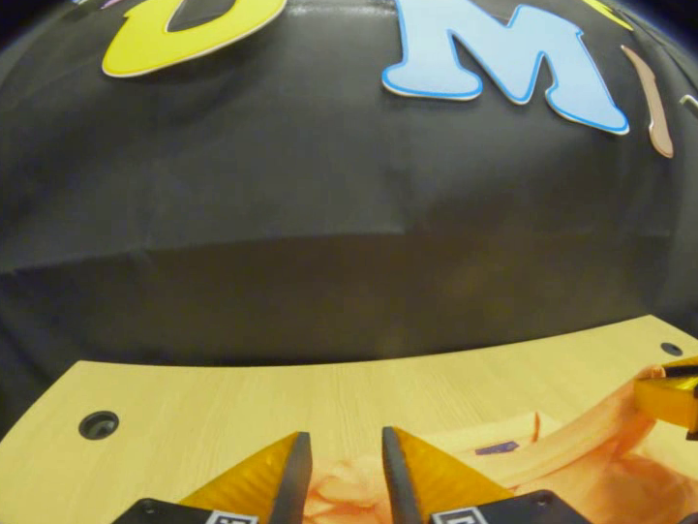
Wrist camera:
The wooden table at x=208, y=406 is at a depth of 27 centimeters.
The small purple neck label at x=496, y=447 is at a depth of 19 centimeters.
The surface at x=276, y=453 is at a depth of 10 centimeters.
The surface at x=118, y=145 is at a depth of 30 centimeters.
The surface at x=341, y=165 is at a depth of 33 centimeters.
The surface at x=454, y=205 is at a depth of 34 centimeters.
